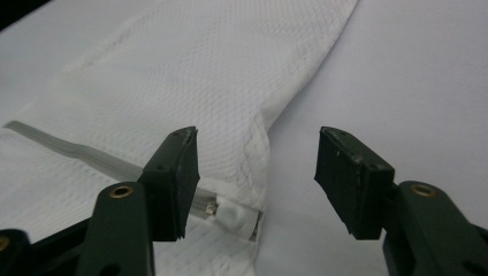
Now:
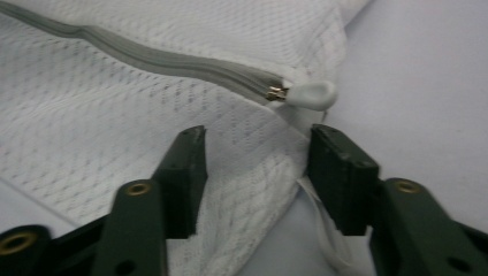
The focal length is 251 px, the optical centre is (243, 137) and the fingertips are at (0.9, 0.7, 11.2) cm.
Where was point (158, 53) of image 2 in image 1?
[132, 167]
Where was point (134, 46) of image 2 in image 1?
[115, 161]
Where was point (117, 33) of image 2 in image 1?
[103, 151]
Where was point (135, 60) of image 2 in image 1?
[116, 173]
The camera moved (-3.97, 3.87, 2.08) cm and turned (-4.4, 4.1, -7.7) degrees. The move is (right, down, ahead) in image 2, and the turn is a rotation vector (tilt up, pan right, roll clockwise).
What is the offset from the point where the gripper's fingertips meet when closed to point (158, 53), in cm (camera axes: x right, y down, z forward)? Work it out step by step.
Match in image 1: (132, 167)
Lens distortion: small
With the camera's turn undone = (132, 167) rotated by (4.4, -4.1, 7.7) degrees = (108, 132)
Parallax in y = 132 - 53 = 79 px
Pixels from centre = 132 - 137 = -5 px
Depth = (focal length * move down - pixels from centre * move ahead) / parallax = (251 * 3.87 - (-5) * 2.08) / 79 = (971.37 - (-10.4)) / 79 = 981.77 / 79 = 12.4 cm
Right of the camera = (x - centre x) * depth / focal length = (158 - 243) * 12.4 / 251 = -4.2 cm
Down from the camera = (y - centre y) * depth / focal length = (53 - 137) * 12.4 / 251 = -4.1 cm
From the fingertips = (right, down, depth) - fingertips = (-4.2, -4.1, 12.4) - (0.9, 0.7, 11.2) = (-5.1, -4.8, 1.2) cm
Between the fingers? no
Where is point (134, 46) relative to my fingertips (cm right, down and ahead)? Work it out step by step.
Match in image 1: (115, 161)
Lens distortion: small
With the camera's turn undone = (115, 161) rotated by (4.4, -4.1, 7.7) degrees = (91, 123)
Parallax in y = 123 - 46 = 77 px
Pixels from centre = 123 - 137 = -14 px
Depth = (focal length * move down - pixels from centre * move ahead) / parallax = (251 * 3.87 - (-14) * 2.08) / 77 = (971.37 - (-29.12)) / 77 = 1000.49 / 77 = 13.0 cm
Right of the camera = (x - centre x) * depth / focal length = (134 - 243) * 13.0 / 251 = -5.6 cm
Down from the camera = (y - centre y) * depth / focal length = (46 - 137) * 13.0 / 251 = -4.7 cm
From the fingertips = (right, down, depth) - fingertips = (-5.6, -4.7, 13.0) - (0.9, 0.7, 11.2) = (-6.5, -5.4, 1.8) cm
Between the fingers? no
